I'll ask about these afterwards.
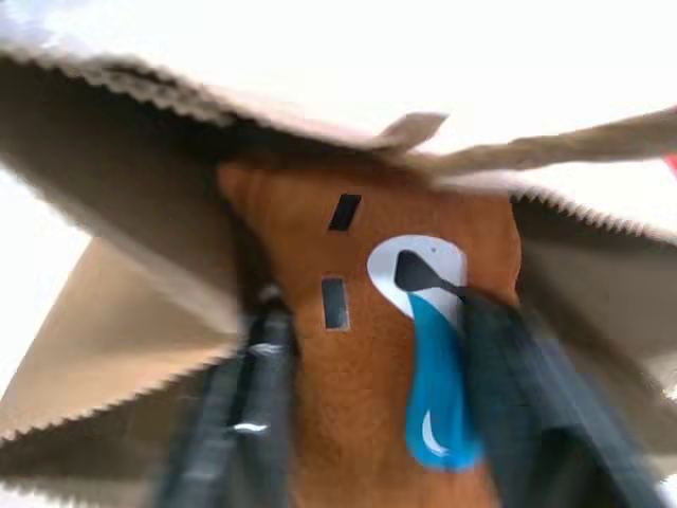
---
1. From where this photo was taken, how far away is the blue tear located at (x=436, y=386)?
87 mm
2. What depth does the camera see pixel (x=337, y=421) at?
84 mm
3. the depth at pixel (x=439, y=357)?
89 mm
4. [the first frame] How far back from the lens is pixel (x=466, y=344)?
88 mm
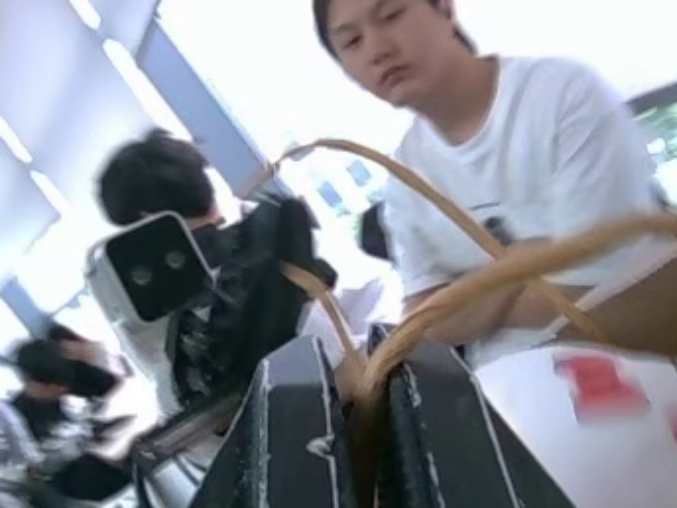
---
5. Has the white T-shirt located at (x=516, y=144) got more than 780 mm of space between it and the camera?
yes
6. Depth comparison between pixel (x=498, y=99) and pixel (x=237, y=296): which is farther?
pixel (x=498, y=99)
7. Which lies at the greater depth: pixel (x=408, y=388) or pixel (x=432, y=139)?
pixel (x=432, y=139)
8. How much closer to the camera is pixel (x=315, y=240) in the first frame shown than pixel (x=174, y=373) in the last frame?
198 mm
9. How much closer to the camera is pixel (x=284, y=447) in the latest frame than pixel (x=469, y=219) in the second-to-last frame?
29 mm
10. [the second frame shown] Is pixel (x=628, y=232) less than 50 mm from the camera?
no
